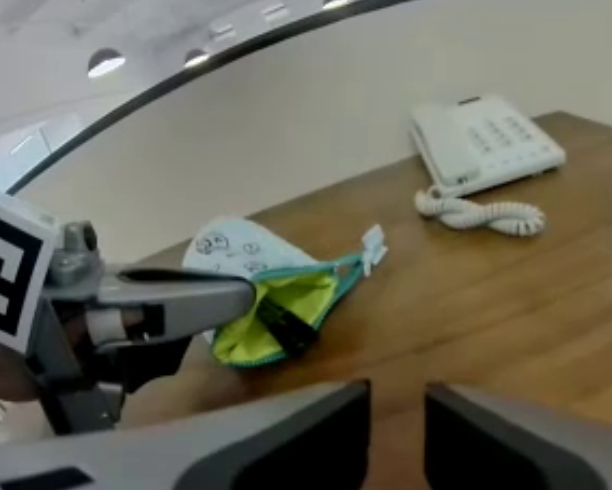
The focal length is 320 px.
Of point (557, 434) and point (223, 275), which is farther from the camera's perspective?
point (223, 275)

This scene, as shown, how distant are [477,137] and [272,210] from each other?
1.207 ft

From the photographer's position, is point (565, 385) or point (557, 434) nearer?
point (557, 434)

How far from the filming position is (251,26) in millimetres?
4257

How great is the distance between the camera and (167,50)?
4.396 meters

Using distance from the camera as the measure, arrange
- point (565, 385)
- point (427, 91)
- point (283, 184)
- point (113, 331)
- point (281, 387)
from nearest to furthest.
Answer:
point (565, 385)
point (113, 331)
point (281, 387)
point (427, 91)
point (283, 184)

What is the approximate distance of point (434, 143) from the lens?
1.171 ft

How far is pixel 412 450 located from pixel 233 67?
55.7cm

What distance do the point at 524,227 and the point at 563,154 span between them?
148mm

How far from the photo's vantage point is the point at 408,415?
17.5 centimetres

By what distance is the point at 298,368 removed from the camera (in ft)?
0.825

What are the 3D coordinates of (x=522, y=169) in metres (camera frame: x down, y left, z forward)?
(-0.087, -0.243, 0.308)

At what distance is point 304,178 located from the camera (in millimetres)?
581

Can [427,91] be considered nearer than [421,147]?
No

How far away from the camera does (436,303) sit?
0.237 m

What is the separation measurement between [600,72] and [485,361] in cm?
63.5

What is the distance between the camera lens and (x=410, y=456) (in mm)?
154

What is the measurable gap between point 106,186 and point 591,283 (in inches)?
30.12

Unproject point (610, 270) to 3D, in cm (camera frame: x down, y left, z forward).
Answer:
(2.3, -21.7, 16.8)

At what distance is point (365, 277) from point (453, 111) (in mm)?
311

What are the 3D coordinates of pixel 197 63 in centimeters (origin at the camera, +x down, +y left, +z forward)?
(-30.2, 20.0, 52.5)

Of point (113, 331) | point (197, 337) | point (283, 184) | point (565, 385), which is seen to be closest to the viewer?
point (565, 385)

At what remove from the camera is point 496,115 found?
1.266 ft
